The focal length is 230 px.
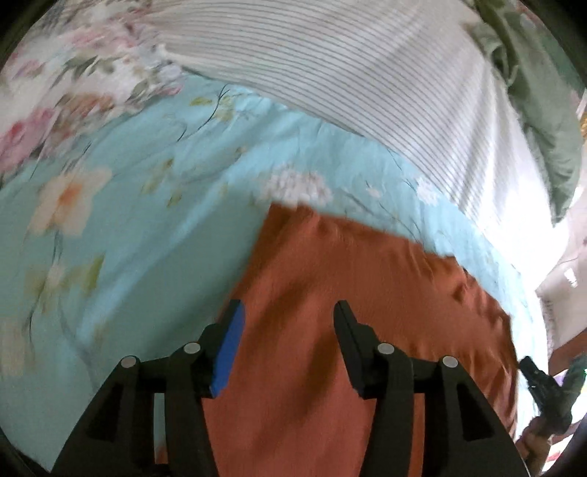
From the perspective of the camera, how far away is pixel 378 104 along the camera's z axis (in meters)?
0.275

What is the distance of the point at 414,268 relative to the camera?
205mm

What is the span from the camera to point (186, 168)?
179 mm

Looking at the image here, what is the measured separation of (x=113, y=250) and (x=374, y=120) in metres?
0.366

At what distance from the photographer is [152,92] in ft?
0.690

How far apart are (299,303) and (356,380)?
0.079m

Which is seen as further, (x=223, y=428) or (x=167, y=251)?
(x=167, y=251)

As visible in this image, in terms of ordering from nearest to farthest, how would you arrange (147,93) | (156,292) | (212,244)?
(156,292) < (212,244) < (147,93)

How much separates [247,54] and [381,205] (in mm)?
293

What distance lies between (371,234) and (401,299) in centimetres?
6.8

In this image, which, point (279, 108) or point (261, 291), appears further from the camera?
point (279, 108)

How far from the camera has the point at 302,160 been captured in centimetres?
23.5

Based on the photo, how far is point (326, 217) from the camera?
0.655 feet

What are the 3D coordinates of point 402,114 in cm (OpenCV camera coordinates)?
(17.6, -20.5, 27.6)

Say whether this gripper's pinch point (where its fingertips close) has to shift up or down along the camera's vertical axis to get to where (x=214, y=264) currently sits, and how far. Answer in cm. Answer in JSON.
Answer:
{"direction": "up", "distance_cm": 2.3}

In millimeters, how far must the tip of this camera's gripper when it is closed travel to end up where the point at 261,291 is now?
22

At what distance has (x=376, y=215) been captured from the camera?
0.791 ft

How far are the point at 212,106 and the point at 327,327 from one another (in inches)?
10.61

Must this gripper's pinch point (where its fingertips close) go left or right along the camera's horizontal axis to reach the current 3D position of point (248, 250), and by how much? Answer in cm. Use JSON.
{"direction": "left", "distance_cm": 2.9}

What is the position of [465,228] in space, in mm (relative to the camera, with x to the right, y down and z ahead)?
(343, -37, 344)

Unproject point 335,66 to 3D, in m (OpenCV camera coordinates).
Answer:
(0.068, -0.257, 0.245)

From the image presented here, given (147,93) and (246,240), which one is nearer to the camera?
(246,240)

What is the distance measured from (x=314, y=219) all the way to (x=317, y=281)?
5.3 centimetres

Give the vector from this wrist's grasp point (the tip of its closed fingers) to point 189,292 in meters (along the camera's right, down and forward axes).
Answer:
(-0.064, -0.006, 0.005)

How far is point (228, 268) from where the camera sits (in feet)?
0.504

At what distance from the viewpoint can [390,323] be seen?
0.168 meters

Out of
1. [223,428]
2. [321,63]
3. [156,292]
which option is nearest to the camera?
[223,428]
